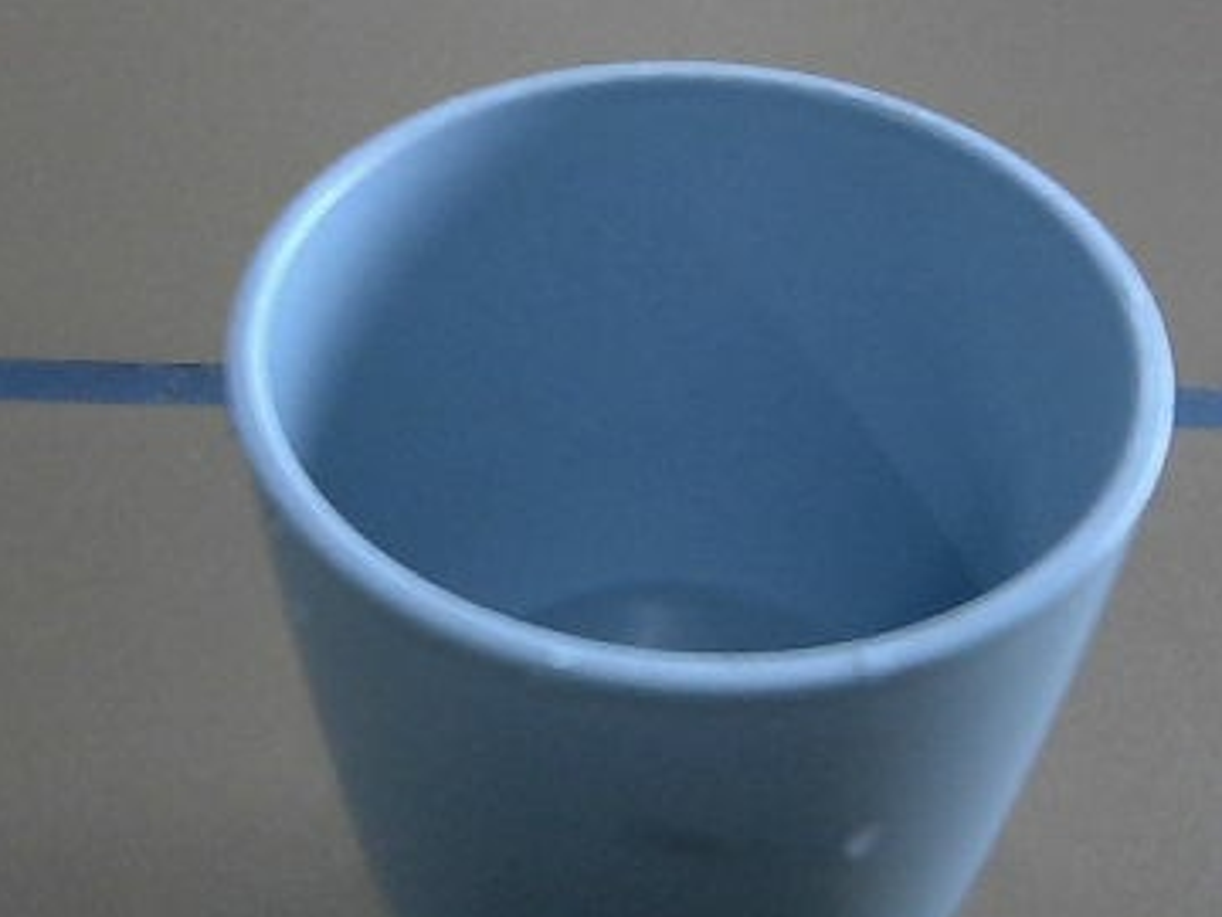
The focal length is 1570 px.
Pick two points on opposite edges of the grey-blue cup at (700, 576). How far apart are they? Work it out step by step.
Physical size: about 7.4 cm
Opposite edges: (314, 683), (1165, 448)
Size in pixels = sqrt((1165 - 314)^2 + (683 - 448)^2) = 883 px
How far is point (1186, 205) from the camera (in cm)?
33.3
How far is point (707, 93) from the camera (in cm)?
16.2
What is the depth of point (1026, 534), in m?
0.160
